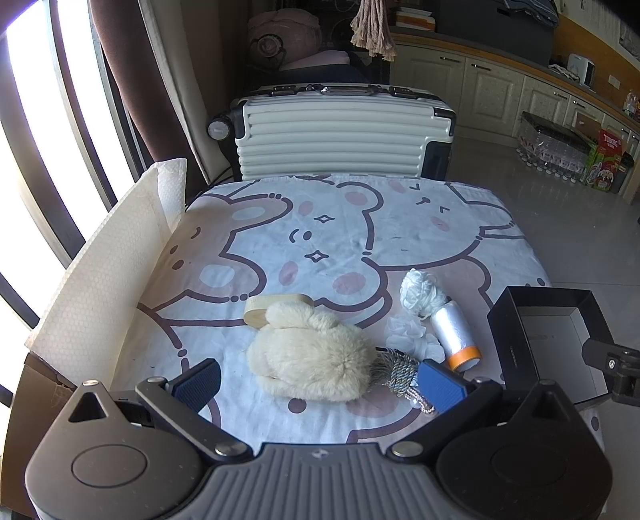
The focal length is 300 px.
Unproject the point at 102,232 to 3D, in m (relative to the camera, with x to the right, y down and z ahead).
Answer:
(-0.318, -0.087, 0.347)

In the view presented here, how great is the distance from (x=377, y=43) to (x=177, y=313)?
0.56 m

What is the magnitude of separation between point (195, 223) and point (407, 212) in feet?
1.39

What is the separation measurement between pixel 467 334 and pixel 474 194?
0.42 m

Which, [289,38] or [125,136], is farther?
[289,38]

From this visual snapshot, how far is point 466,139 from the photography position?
1.26 m

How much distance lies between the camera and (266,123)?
53.8cm

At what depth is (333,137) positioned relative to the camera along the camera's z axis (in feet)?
1.85

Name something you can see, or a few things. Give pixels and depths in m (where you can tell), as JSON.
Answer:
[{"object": "wooden block", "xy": [255, 316], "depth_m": 0.375}, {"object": "brown curtain", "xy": [132, 80], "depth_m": 0.364}, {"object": "plastic-film roll", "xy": [456, 332]}]

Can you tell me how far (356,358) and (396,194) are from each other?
0.42 meters

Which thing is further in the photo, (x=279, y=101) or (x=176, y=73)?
(x=279, y=101)

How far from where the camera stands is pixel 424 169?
0.61 m

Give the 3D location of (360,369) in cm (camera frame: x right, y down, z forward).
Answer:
(4.0, 7.5, 28.2)

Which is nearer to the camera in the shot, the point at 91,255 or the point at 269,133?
the point at 91,255

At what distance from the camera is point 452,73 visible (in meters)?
1.01

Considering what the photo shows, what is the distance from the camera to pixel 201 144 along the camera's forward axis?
552 millimetres

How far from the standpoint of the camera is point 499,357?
0.34 metres

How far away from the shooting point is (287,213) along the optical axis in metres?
0.56
